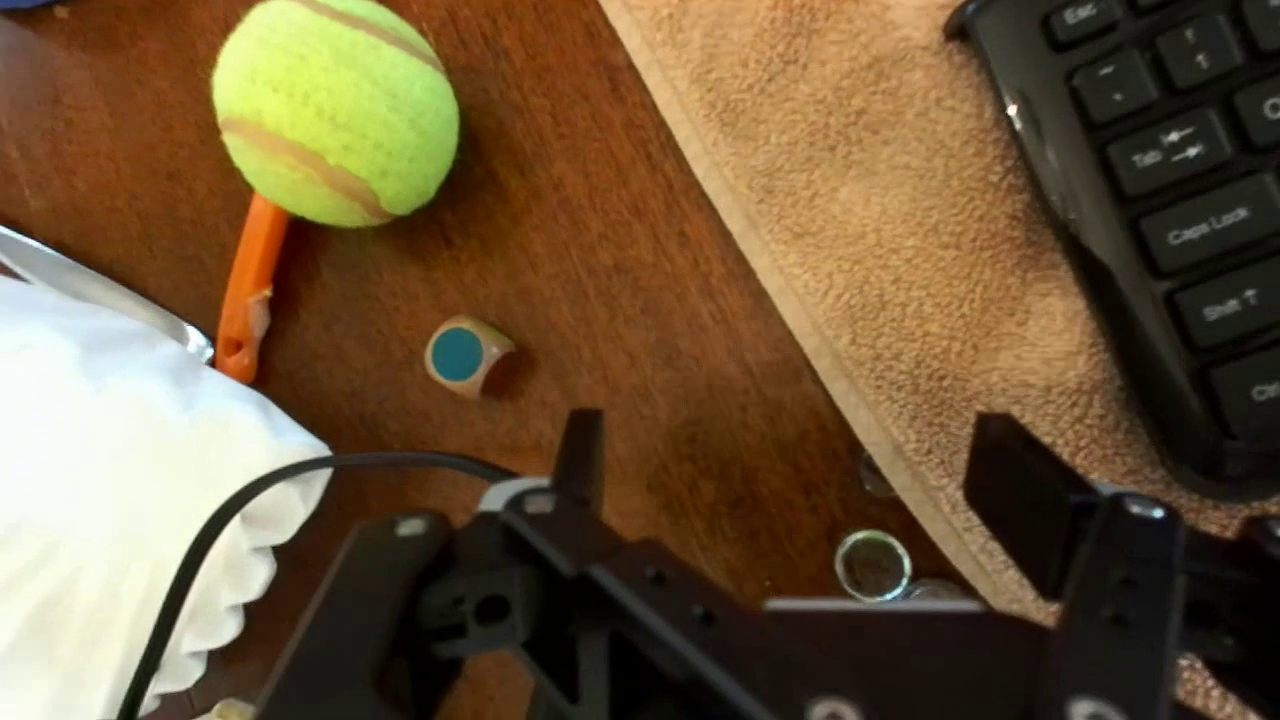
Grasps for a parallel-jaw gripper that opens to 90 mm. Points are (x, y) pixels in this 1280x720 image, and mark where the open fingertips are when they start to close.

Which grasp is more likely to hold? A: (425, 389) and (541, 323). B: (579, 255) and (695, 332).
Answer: A

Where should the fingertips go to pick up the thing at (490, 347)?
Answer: [[429, 324], [537, 396]]

